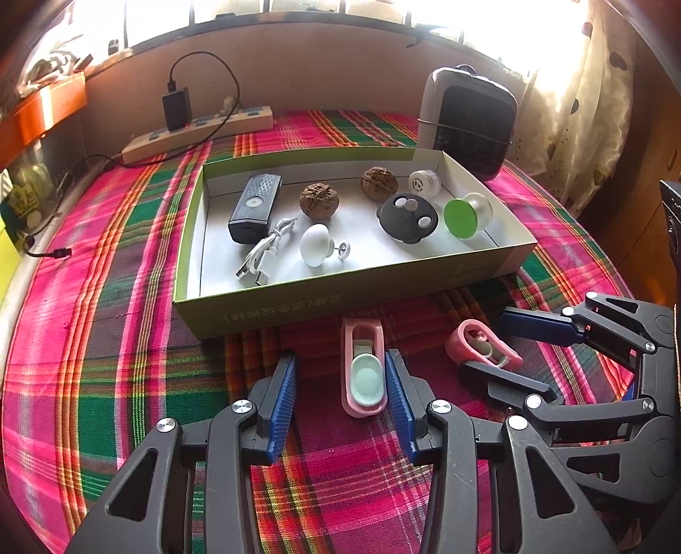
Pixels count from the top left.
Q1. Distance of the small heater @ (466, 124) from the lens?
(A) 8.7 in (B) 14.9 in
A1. A

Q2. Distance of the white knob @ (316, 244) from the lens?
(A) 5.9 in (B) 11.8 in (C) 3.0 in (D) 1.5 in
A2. A

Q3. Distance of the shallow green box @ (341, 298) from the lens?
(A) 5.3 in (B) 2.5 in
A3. A

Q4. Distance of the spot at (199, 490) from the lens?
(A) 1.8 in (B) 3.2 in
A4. B

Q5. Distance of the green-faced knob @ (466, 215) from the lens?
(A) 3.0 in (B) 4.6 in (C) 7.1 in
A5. C

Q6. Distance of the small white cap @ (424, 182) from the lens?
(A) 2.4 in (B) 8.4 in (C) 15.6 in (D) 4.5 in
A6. B

